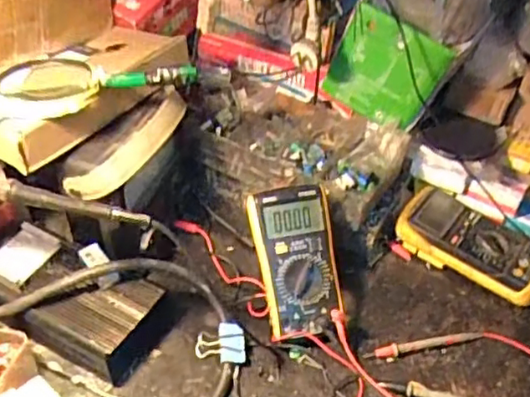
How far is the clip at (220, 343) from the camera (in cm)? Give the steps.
Edge pixels: (194, 347), (246, 347)
True size ≈ 5.5 cm
Size in the image = 246 − 194 = 52 px
Focal length ≈ 630 px
Distance = focal length × true size ÷ size in the image = 630 × 5.5 ÷ 52 = 66.6 cm
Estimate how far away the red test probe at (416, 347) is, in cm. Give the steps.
Edge pixels: (364, 358), (475, 332)
True size ≈ 12.8 cm
Size in the image = √((475 − 364)² + (358 − 332)²) = 114 px
Distance = focal length × true size ÷ size in the image = 630 × 12.8 ÷ 114 = 70.7 cm
